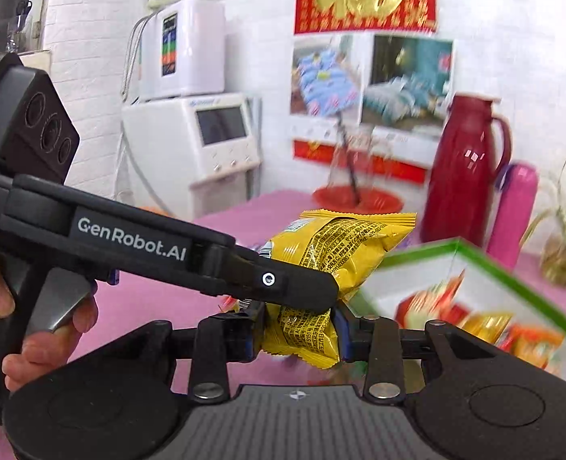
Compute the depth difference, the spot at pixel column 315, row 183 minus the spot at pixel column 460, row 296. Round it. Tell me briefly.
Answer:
41 cm, approximately.
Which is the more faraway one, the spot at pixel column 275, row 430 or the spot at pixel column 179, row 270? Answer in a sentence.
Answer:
The spot at pixel column 179, row 270 is further away.
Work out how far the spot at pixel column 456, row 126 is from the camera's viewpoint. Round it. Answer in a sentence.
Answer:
That's 45 cm.
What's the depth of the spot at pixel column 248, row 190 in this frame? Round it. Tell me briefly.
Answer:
Approximately 94 cm.
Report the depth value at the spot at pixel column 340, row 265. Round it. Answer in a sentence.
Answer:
The camera is 13 cm from the spot at pixel column 340, row 265.
